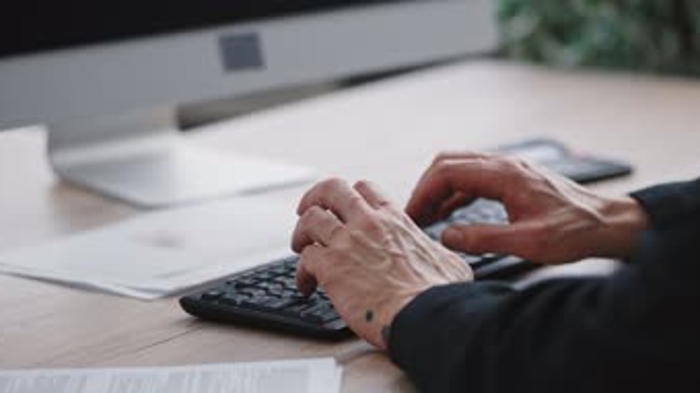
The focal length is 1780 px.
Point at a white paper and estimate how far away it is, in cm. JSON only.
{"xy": [161, 247], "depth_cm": 130.5}
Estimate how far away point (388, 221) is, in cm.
114.6
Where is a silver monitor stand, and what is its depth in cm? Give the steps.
Pixel: (157, 161)
Edge pixels: (48, 147), (309, 180)
Size in pixels = √((309 − 48)² + (180 − 147)²) = 263 px
Actual size ≈ 22.7 cm
Distance = focal length × actual size / size in pixels = 1780 × 22.7 / 263 = 153.6 cm
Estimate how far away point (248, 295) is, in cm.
115.5
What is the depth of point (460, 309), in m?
1.04
